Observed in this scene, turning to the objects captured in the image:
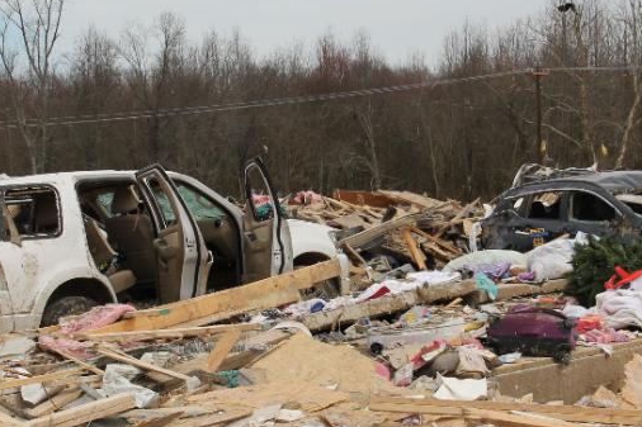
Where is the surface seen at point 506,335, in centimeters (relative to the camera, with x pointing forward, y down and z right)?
(973, 100, 153)

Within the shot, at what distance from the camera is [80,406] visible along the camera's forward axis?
748 centimetres

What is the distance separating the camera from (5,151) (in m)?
47.0

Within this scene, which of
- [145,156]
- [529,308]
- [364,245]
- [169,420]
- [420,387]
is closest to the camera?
[169,420]

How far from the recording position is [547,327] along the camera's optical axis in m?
9.56

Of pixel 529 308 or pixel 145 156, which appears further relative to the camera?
pixel 145 156

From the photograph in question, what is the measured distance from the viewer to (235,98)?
50229 millimetres

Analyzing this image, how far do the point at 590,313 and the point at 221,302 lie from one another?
11.3ft

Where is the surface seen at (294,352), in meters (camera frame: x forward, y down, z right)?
(9.06, 1.07, -0.20)

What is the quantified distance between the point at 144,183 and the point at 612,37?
3837 centimetres

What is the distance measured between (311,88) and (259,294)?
135 ft

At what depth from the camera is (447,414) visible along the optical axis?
7.51 meters

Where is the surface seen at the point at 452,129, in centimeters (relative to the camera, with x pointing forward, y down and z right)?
(4889, -343, 540)

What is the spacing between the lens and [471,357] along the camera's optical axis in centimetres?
922

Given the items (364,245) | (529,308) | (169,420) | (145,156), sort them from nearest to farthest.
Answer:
(169,420)
(529,308)
(364,245)
(145,156)

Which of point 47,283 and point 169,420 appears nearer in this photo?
point 169,420

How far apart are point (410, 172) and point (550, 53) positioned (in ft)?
25.6

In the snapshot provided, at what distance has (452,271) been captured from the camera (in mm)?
14072

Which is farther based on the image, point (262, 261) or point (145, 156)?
point (145, 156)

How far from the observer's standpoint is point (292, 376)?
342 inches

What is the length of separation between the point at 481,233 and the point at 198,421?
1135cm

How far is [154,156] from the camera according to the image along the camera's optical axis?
152 feet

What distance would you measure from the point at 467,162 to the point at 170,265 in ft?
126
